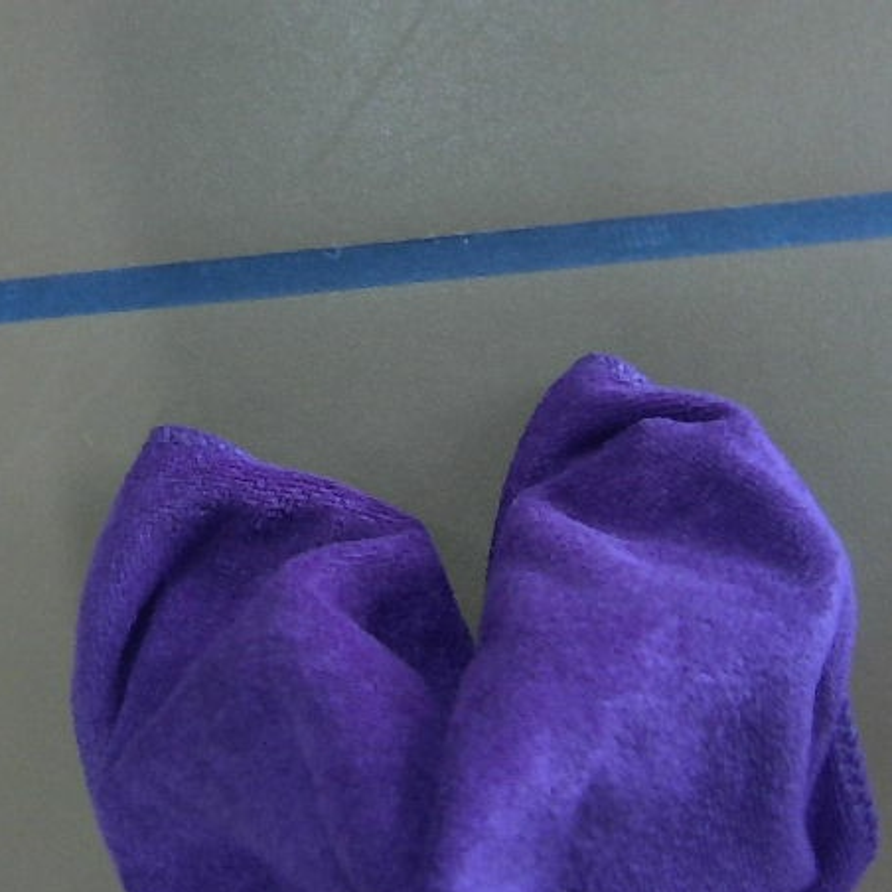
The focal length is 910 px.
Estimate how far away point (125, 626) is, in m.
0.191
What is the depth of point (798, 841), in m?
0.146
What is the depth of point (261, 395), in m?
0.209
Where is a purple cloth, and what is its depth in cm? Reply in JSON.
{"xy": [306, 754], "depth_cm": 13.8}
